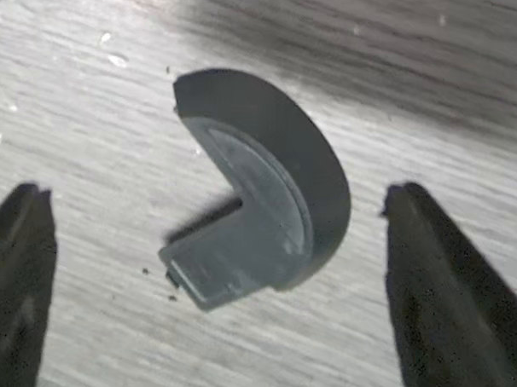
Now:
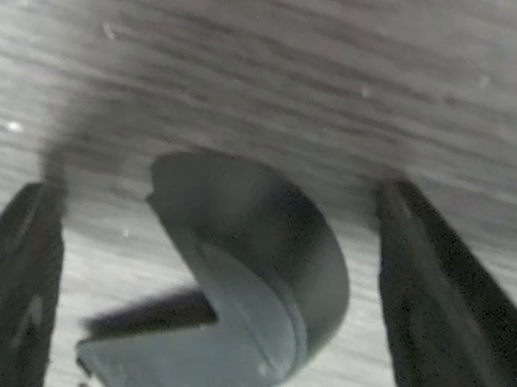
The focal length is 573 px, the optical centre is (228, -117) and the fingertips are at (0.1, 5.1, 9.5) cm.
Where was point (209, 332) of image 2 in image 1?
[239, 216]
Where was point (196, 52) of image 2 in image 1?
[236, 2]
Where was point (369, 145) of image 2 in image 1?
[365, 75]
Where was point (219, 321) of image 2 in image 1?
[245, 206]
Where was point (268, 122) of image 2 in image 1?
[290, 56]
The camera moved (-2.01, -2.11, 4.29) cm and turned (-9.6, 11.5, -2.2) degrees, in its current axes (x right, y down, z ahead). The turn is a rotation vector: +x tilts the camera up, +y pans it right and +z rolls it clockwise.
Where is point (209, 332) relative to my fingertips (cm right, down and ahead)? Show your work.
In image 1: (239, 216)
Lens distortion: small
Without the rotation = (239, 216) rotated by (9.6, -11.5, 2.2) degrees = (116, 100)
Parallax in y = 100 - 332 = -232 px
Pixels from centre = 100 - (-117) = 217 px
Depth = (focal length * move down - pixels from centre * move ahead) / parallax = (573 * (-2.11) - 217 * 4.29) / (-232) = (-1209.03 - 930.93) / (-232) = -2139.96 / (-232) = 9.2 cm
Right of the camera: about -0.3 cm
Down from the camera: about 6.7 cm
Offset = (right, down, depth) - fingertips = (-0.3, 6.7, 9.2) - (0.1, 5.1, 9.5) = (-0.4, 1.6, -0.3) cm
Is that point where the fingertips would close? maybe
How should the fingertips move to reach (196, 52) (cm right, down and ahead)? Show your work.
In image 1: (236, 2)
Lens distortion: small
Without the rotation = (236, 2) rotated by (9.6, -11.5, 2.2) degrees = (118, -97)
Parallax in y = -97 - 52 = -149 px
Pixels from centre = -97 - (-117) = 20 px
Depth = (focal length * move down - pixels from centre * move ahead) / parallax = (573 * (-2.11) - 20 * 4.29) / (-149) = (-1209.03 - 85.8) / (-149) = -1294.83 / (-149) = 8.7 cm
Right of the camera: about -0.5 cm
Down from the camera: about 2.4 cm
Offset = (right, down, depth) - fingertips = (-0.5, 2.4, 8.7) - (0.1, 5.1, 9.5) = (-0.6, -2.7, -0.8) cm
Is that point where the fingertips would close? no
